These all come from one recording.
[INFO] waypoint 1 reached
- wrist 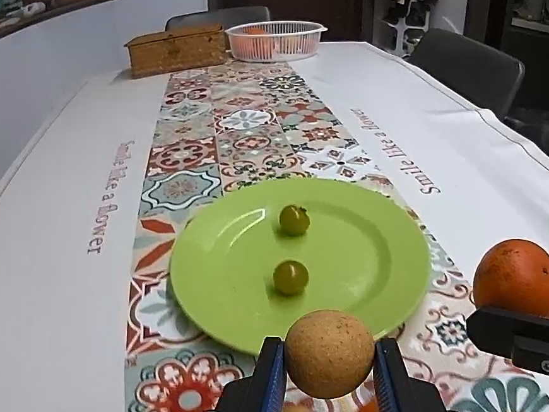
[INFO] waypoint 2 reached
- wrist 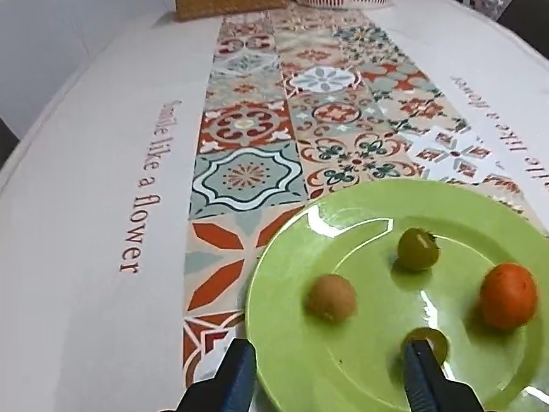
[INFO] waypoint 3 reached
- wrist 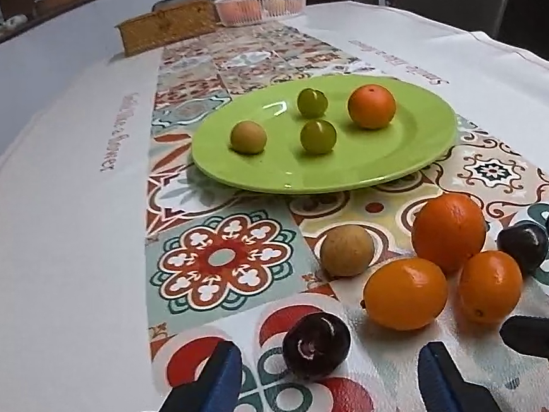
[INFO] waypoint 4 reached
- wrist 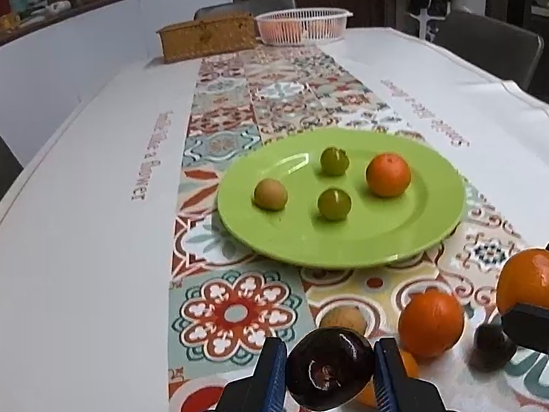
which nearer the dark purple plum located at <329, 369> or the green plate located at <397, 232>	The dark purple plum.
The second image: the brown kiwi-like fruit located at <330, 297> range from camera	21.9 centimeters.
